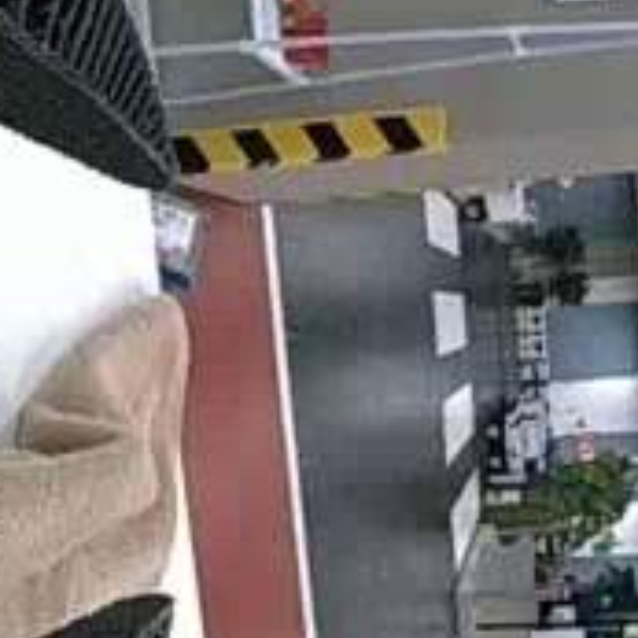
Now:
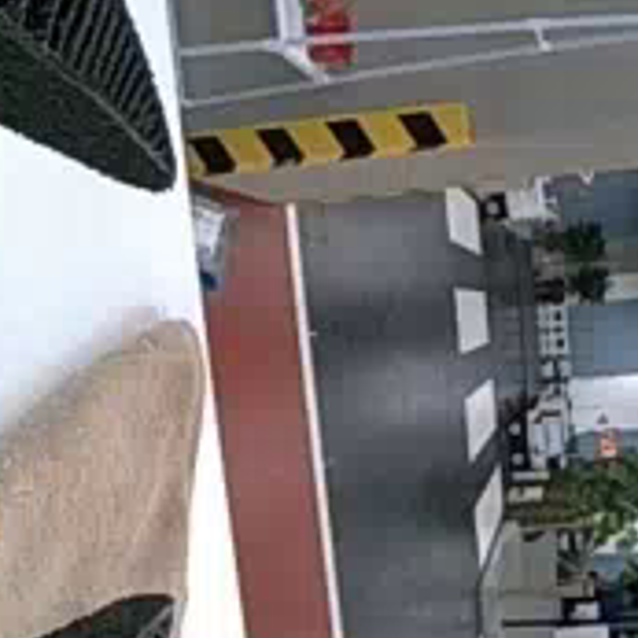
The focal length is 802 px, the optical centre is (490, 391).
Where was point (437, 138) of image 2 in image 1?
[412, 141]
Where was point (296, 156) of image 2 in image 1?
[271, 157]
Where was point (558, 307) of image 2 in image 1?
[537, 311]
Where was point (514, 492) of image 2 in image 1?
[491, 495]
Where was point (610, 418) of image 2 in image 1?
[588, 422]
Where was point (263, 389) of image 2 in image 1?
[237, 390]
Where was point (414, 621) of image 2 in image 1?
[389, 623]
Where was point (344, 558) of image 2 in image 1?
[319, 560]
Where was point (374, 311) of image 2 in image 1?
[351, 313]
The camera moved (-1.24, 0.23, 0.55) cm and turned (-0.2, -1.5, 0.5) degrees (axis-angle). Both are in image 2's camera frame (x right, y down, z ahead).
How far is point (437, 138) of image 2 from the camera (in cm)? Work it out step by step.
Same point in image 1: (412, 141)
Lens distortion: small
Corrected for the turn = (412, 141) rotated by (0.2, 1.5, -0.5) degrees = (431, 139)
Shift in x = 431 − 437 = -6 px, too small to triangulate
Depth ≈ 202.8 cm
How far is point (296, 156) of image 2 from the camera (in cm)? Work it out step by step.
Same point in image 1: (271, 157)
Lens distortion: small
Corrected for the turn = (271, 157) rotated by (0.2, 1.5, -0.5) degrees = (291, 157)
Shift in x = 291 − 296 = -5 px, too small to triangulate
Depth ≈ 208.9 cm
